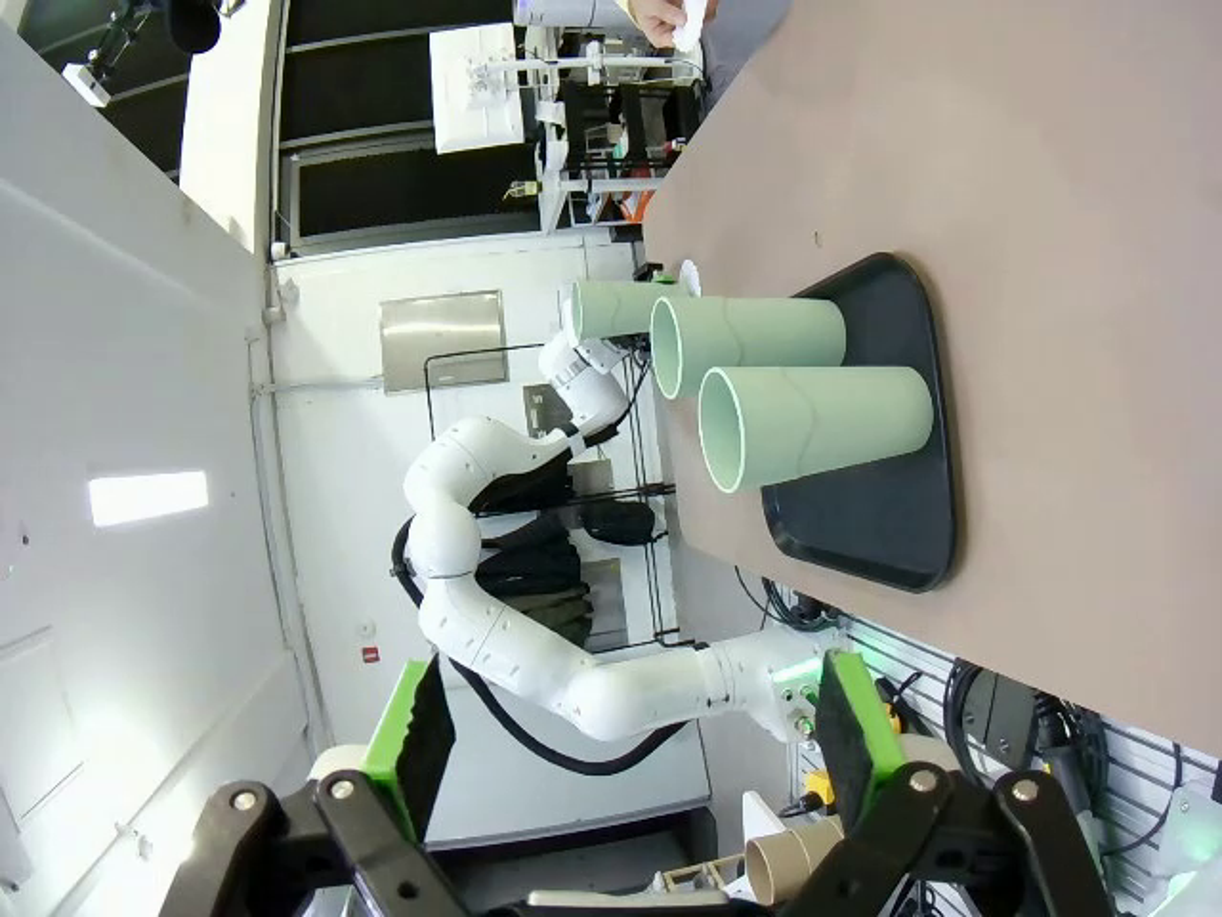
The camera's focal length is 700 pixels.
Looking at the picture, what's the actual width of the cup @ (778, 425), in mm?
72 mm.

